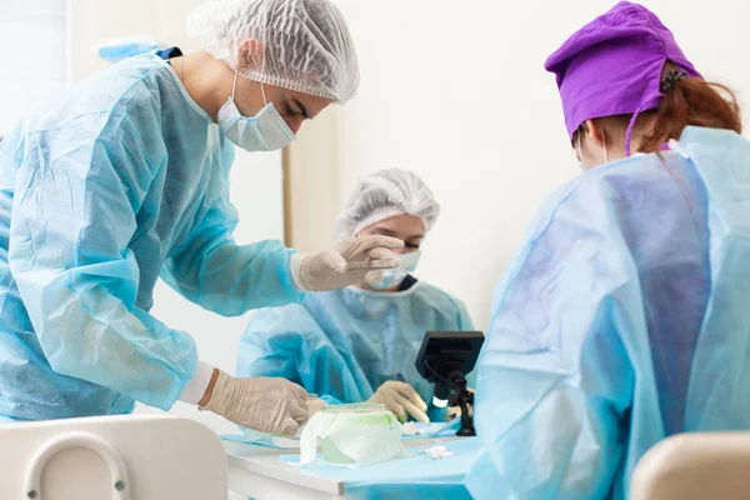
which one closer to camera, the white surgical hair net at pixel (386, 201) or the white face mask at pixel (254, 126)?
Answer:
The white face mask
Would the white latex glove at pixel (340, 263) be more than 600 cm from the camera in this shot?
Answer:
No
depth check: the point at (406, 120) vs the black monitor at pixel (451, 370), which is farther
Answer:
The point at (406, 120)
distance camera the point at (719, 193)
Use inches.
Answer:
58.9 in
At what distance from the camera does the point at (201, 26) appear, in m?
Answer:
2.196 m
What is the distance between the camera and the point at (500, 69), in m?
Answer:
2.557 m
